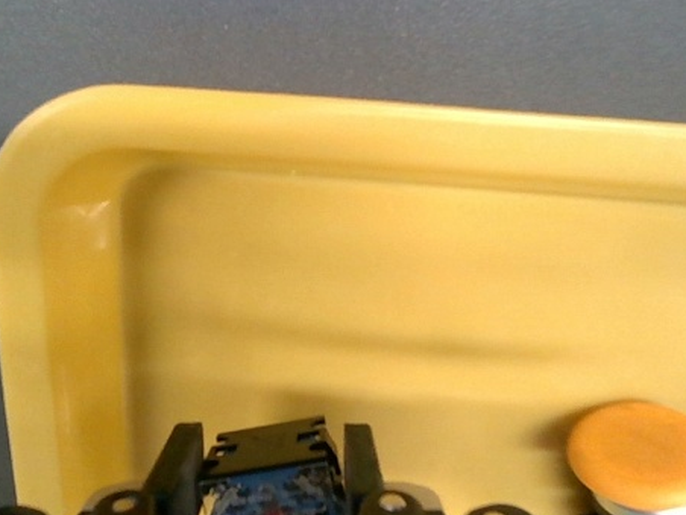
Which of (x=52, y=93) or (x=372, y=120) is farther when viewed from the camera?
(x=52, y=93)

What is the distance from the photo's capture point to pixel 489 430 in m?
0.193

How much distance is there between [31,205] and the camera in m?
0.135

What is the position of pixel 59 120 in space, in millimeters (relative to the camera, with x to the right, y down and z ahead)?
(-66, -32, 132)

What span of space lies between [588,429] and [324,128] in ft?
0.396

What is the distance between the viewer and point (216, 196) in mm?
167

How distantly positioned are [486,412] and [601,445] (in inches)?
1.32

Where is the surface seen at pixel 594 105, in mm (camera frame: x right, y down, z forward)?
(67, -41, 162)

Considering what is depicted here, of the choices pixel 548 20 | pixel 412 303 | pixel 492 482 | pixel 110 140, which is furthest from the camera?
pixel 492 482

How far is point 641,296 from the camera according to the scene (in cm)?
17.9

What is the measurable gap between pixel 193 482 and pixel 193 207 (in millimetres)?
75

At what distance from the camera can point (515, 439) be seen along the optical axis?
0.194m

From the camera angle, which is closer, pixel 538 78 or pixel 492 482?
pixel 538 78

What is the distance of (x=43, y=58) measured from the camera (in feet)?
0.513

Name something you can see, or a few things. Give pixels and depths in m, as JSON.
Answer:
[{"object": "dark-bodied switch", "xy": [272, 514], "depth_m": 0.137}, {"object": "round yellow-orange cap", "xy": [648, 454], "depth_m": 0.169}, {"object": "yellow tray", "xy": [82, 348], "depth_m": 0.162}]

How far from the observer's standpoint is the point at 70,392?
0.159 m

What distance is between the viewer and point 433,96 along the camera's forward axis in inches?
6.33

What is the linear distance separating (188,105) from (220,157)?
0.059 ft
